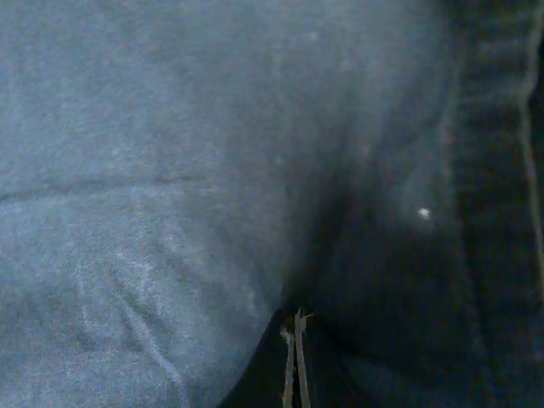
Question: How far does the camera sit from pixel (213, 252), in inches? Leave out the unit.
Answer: 4.1

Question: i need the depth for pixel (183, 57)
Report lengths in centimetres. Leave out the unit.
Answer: 10.4

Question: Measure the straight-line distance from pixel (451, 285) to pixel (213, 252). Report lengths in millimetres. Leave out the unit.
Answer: 65

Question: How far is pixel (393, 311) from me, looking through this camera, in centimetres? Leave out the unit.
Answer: 9.7

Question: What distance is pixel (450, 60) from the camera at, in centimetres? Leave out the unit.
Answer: 9.4

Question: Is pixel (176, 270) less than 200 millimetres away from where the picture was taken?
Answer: yes

